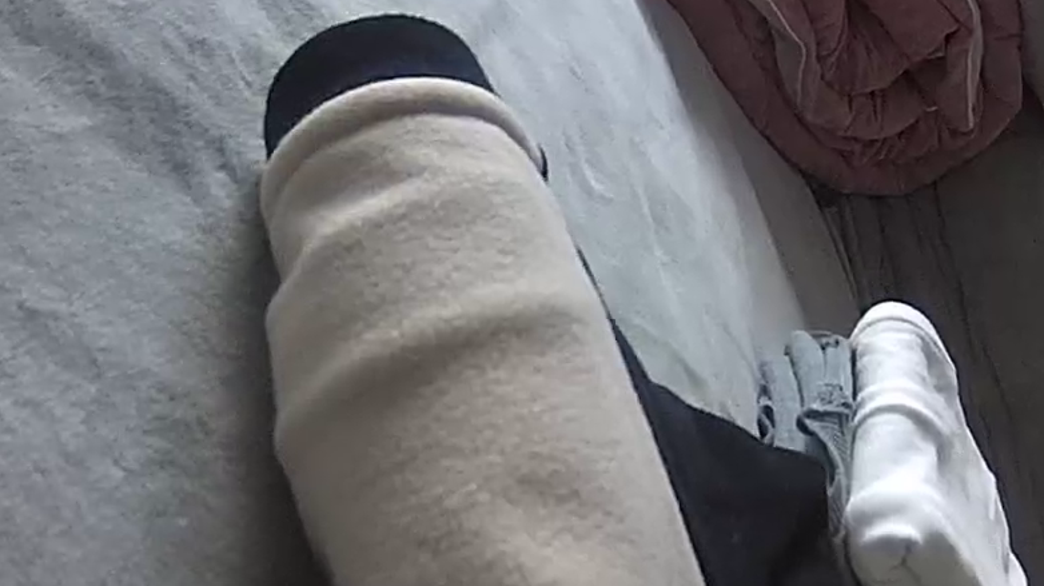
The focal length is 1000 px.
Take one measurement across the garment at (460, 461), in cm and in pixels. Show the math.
Actual size ≈ 5.4 cm
Edges: (290, 481), (652, 439)
Apparent size = √((652 − 290)² + (481 − 439)²) = 364 px
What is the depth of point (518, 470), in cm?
13.2
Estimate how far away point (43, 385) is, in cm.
12.6
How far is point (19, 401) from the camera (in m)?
0.121
